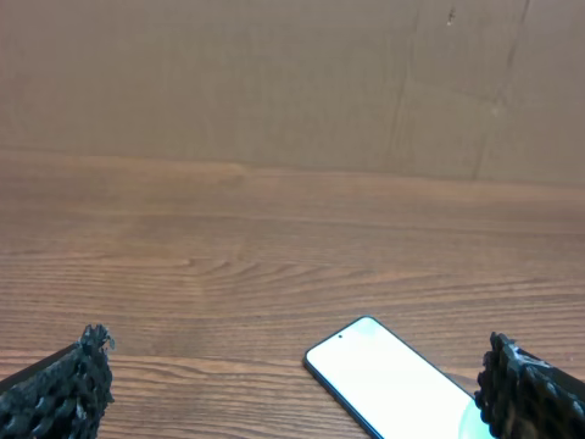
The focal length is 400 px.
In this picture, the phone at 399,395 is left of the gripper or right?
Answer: Right.
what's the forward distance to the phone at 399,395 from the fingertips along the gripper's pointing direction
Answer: 12.2 centimeters.
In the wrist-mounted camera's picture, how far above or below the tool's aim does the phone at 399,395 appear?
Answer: Down 15.8 centimeters.
